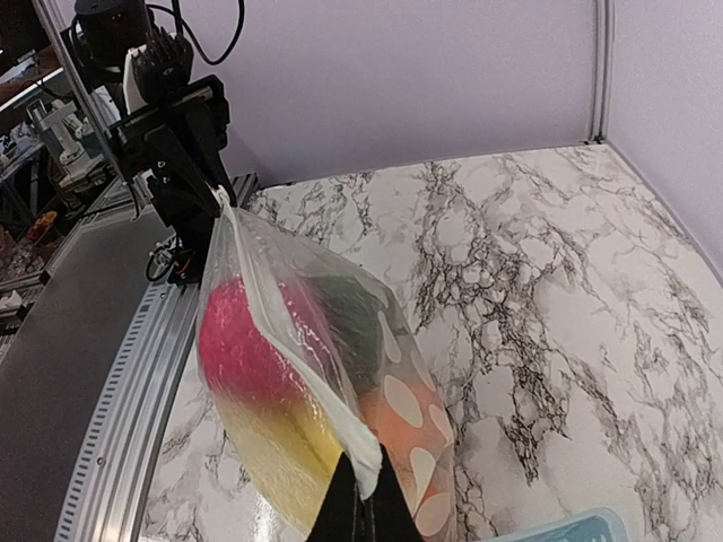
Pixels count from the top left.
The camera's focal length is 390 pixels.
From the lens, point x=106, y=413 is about 421 mm away.
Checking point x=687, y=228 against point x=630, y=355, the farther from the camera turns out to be point x=687, y=228.
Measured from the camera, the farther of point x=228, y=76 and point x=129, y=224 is point x=129, y=224.
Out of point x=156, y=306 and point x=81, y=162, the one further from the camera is point x=81, y=162.
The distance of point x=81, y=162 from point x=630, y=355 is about 1630 mm.
